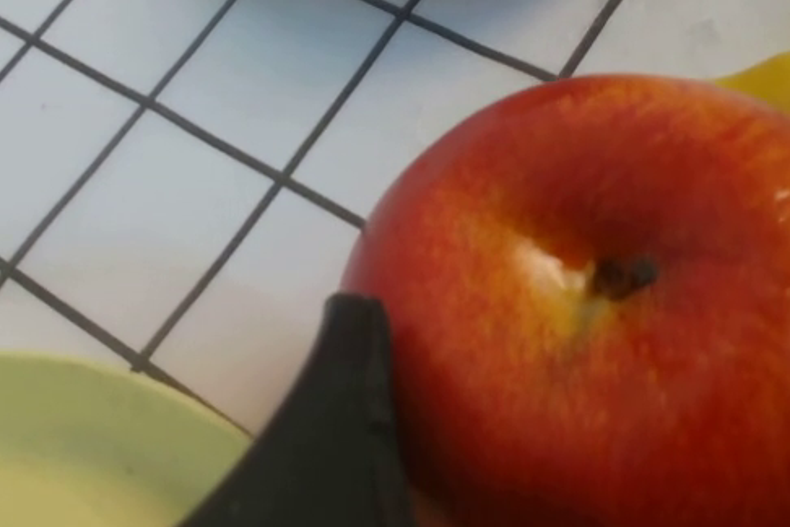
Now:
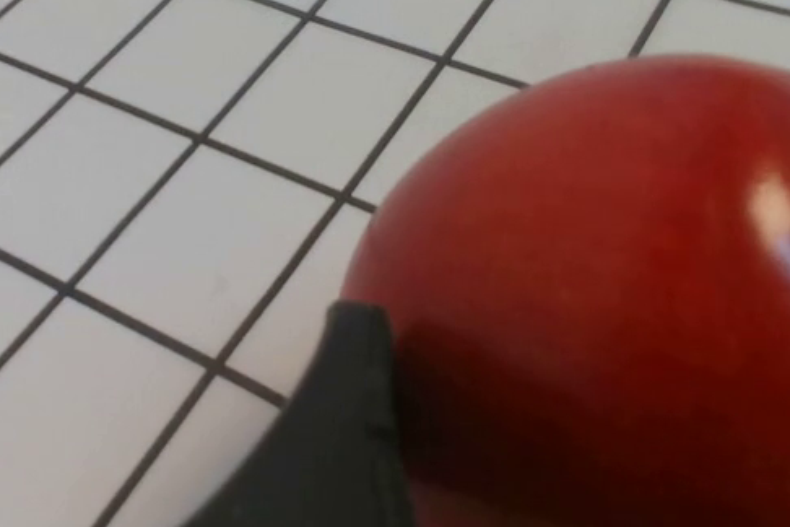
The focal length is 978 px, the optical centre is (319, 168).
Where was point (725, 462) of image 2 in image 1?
out of view
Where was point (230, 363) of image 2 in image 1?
out of view
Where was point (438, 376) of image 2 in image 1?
moved
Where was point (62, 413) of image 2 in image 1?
out of view
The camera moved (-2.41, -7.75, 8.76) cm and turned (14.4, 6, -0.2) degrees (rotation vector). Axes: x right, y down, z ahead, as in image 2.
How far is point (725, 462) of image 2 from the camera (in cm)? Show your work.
Match in image 1: out of view, so can't triangulate
Depth: about 8.5 cm
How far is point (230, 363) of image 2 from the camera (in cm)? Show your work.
Match in image 1: out of view, so can't triangulate
Depth: about 20.1 cm
